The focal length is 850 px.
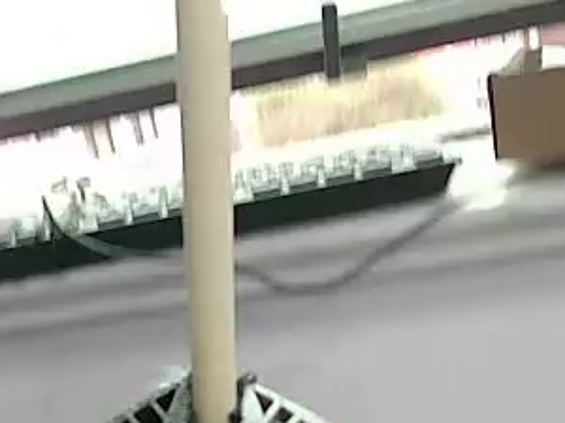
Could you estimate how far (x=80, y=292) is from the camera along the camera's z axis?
0.523 meters

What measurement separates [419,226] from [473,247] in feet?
0.115

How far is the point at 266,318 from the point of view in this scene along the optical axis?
0.515 m

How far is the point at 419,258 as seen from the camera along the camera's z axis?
0.492m

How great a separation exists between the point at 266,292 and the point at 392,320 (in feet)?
0.255

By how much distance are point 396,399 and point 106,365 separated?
0.617 ft

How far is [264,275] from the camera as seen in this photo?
50.3 centimetres

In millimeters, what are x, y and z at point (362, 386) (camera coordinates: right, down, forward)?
(50, 109, 523)

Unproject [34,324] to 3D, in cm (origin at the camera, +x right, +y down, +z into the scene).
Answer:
(-15.9, 7.2, 53.7)

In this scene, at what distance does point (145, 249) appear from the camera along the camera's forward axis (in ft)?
1.686

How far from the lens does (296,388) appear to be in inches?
20.72

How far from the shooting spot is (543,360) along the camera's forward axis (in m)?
0.509

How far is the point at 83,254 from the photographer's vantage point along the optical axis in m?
0.519

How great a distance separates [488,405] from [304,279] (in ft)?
0.454

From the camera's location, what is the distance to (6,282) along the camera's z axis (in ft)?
1.737

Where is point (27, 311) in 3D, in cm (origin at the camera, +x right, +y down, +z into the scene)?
(-16.2, 6.3, 53.2)

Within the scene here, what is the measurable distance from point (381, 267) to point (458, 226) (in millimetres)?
50
